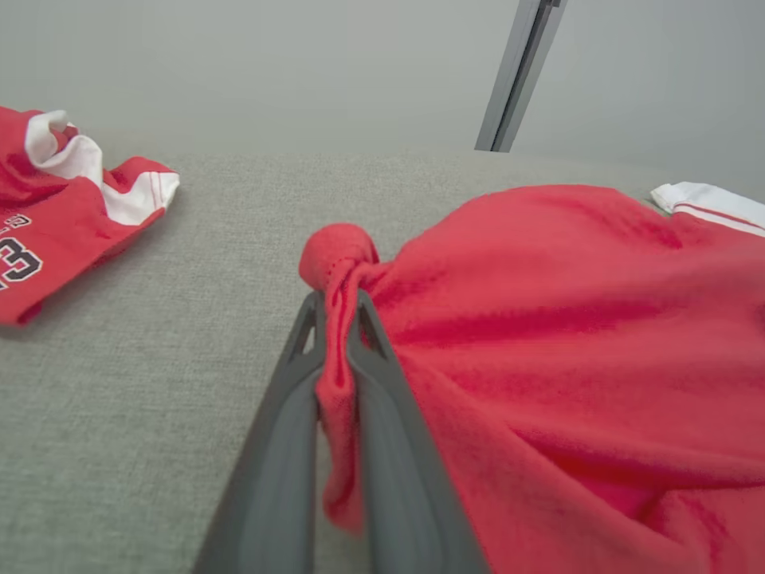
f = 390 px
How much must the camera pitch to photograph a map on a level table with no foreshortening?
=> 45°.
